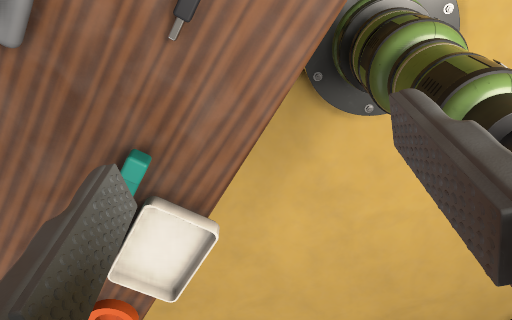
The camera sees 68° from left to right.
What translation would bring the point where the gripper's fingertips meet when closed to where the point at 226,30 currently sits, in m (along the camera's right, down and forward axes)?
(-0.025, -0.113, 0.191)

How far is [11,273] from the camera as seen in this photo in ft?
0.33

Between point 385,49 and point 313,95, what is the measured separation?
1.305ft

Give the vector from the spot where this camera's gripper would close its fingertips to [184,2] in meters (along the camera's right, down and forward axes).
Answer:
(-0.058, -0.128, 0.168)

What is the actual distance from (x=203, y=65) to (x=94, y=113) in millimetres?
120

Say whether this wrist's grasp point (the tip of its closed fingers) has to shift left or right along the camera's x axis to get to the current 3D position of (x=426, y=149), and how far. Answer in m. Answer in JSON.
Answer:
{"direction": "right", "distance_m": 0.050}

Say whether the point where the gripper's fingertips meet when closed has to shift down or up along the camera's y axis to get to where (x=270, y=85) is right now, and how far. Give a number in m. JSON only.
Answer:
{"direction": "up", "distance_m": 0.069}

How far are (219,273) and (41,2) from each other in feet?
4.30

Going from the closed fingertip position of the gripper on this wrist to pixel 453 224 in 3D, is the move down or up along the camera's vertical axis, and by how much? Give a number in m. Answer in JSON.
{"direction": "down", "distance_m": 0.019}

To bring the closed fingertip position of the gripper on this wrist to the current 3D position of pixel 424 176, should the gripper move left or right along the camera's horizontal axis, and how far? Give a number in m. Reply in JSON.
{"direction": "right", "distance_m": 0.053}

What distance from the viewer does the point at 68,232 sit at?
0.11 m

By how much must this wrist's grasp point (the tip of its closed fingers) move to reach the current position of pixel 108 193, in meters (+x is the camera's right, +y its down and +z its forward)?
(-0.052, 0.014, -0.009)

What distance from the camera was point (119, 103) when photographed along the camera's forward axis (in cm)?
36.9

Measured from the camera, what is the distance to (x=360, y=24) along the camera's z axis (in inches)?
36.97

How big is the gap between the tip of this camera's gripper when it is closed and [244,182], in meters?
1.15

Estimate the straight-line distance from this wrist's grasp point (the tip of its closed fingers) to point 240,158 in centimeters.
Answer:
25.6

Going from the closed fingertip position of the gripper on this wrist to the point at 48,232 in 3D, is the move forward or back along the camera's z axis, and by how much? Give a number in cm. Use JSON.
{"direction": "back", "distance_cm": 3.4}

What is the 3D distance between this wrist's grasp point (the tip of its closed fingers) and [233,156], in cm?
25.4

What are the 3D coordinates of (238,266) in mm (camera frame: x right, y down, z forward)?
(-68, 415, 1481)

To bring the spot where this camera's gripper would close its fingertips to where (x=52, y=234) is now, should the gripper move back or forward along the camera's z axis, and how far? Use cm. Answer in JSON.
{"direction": "back", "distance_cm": 3.5}
